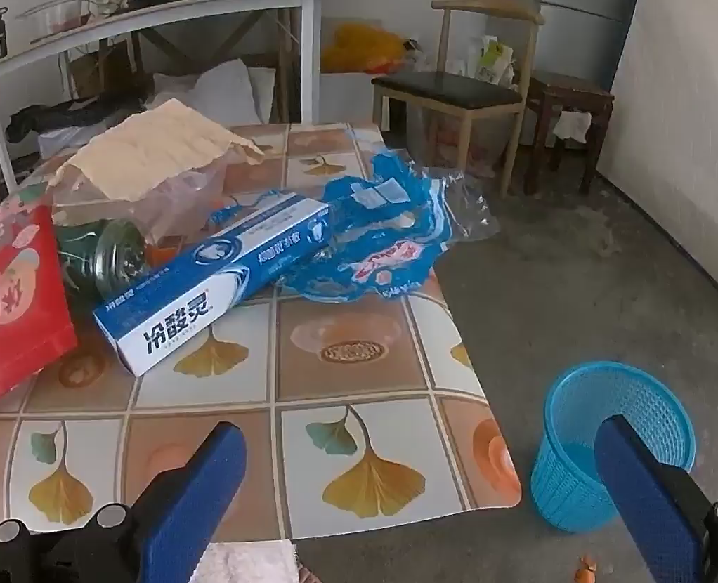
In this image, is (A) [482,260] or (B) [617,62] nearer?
(A) [482,260]

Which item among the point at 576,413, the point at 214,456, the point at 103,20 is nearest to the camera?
the point at 214,456

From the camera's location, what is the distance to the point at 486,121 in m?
1.50

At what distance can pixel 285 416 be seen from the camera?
0.776ft

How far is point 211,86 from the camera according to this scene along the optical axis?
1.45 meters

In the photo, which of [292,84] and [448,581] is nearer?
[448,581]

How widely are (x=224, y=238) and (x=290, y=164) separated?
247 mm

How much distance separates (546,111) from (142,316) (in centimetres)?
145.0

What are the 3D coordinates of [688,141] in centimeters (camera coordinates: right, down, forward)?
(116.1, -56.3, 115.1)

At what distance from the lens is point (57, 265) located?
0.26 m

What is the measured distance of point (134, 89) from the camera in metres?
1.36

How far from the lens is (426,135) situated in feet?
5.22

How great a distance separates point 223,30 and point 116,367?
2172 millimetres

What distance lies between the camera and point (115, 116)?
1228 mm

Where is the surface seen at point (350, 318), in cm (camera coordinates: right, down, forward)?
(-0.6, 1.9, 30.2)

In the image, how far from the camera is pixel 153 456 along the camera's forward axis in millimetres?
213

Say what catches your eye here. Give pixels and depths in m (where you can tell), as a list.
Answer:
- red bag (3, 298)
- box (211, 277): 0.282 m
- orange scrap (585, 572): 0.504 m
- blue mesh bin (570, 480)
- wrapper (380, 234): 0.378 m

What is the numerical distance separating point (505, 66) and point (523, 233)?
91.7 cm
